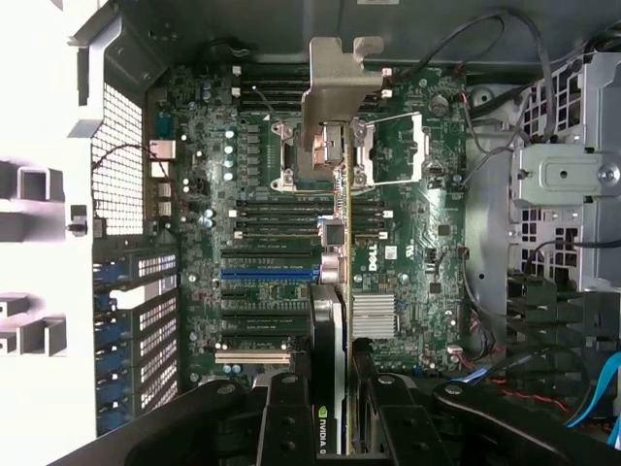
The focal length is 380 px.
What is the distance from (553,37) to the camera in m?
0.325

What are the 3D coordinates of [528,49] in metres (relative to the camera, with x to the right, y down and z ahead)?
(0.198, -0.171, 0.342)

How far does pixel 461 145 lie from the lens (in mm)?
380

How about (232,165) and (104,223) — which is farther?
(232,165)

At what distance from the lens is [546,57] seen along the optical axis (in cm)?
29.6

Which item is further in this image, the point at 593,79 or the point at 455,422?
the point at 593,79

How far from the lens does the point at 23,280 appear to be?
392 mm

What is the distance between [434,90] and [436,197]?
106mm

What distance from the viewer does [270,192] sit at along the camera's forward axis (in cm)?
37.8

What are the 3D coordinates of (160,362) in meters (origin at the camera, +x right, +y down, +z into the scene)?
(-0.128, 0.107, 0.327)

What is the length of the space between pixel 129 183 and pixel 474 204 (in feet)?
1.083

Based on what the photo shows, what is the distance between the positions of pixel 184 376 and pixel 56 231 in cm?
20.0

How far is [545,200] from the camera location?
0.303 m

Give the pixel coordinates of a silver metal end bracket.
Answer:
(338, 83)

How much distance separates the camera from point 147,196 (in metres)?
0.346

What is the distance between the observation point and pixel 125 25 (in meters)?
0.247

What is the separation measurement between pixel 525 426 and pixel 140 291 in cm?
27.0

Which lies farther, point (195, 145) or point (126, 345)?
point (195, 145)
